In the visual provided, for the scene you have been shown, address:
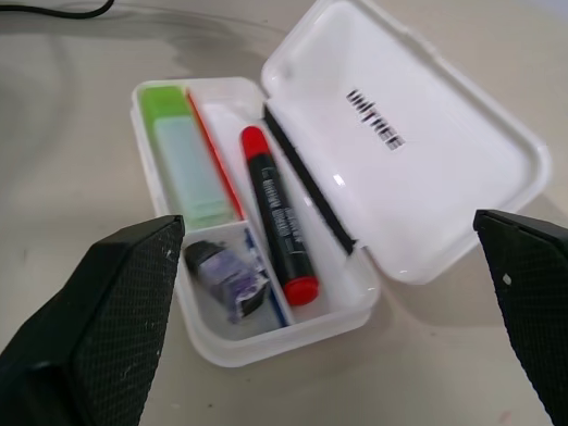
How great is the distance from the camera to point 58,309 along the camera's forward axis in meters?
0.063

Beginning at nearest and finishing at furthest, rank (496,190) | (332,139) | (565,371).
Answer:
(565,371)
(496,190)
(332,139)

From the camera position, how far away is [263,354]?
0.189 meters

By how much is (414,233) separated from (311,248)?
0.182 ft

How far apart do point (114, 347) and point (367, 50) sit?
24.9 cm

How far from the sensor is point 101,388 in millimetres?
63

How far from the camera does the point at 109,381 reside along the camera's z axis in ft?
0.211

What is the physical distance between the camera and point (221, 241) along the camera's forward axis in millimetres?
220

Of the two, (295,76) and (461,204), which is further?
(295,76)

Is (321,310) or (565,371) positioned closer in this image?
(565,371)

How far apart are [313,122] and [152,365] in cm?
22.8

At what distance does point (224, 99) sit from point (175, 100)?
0.046 meters

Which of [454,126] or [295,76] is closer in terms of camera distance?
[454,126]

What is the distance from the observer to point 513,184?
19.2 cm

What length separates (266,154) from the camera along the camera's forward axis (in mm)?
263

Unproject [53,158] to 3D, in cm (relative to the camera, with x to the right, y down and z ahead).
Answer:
(-14.3, -3.4, 26.6)

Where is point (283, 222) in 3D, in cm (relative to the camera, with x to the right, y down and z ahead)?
(0.0, 0.5, 22.6)

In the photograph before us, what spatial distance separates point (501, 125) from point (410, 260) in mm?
80

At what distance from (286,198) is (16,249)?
14.0 centimetres

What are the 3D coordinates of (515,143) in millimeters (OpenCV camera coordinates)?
(109, -33, 197)

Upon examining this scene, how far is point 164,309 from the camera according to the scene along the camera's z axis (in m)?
0.091

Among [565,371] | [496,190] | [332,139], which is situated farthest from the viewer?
[332,139]

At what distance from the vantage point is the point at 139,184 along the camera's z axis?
0.262 metres
